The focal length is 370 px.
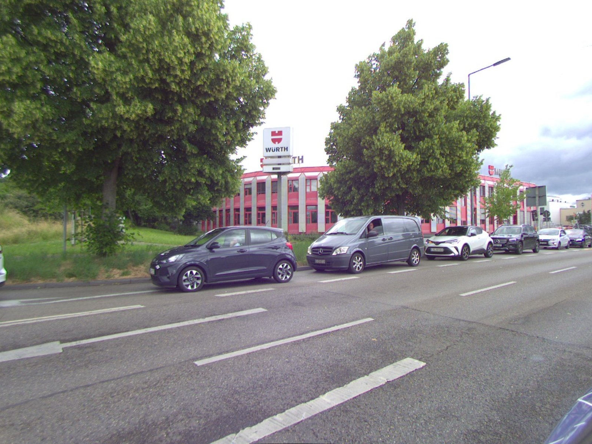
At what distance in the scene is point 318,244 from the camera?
39.2 feet

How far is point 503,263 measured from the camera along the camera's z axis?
1361 cm

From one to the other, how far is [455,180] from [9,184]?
20763mm

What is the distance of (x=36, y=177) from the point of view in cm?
1140

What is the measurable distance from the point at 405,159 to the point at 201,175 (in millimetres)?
8606

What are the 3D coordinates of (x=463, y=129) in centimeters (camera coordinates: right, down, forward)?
(755, -400, 1649)

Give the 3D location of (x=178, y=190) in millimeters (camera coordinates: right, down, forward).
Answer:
(-3964, -1017, 12368)

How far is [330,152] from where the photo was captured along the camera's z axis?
76.1 feet

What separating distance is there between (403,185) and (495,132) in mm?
5698

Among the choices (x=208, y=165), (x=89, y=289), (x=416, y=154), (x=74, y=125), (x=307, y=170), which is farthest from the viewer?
(x=307, y=170)

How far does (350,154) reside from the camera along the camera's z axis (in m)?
19.9

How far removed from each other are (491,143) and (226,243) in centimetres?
1560

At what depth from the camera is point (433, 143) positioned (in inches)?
676

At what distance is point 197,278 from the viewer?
27.6 ft

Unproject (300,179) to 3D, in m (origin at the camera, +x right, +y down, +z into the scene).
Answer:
(0.52, -4.51, 40.39)

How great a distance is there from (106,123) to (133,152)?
1.22m

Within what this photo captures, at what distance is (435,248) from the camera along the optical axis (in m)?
16.2

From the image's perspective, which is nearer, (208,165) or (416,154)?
(208,165)

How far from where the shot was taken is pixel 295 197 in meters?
40.7

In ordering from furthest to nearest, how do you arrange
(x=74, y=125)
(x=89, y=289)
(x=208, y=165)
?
1. (x=208, y=165)
2. (x=74, y=125)
3. (x=89, y=289)

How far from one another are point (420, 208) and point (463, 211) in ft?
83.2

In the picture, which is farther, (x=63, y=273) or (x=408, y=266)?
(x=408, y=266)

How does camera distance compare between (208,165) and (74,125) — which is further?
(208,165)
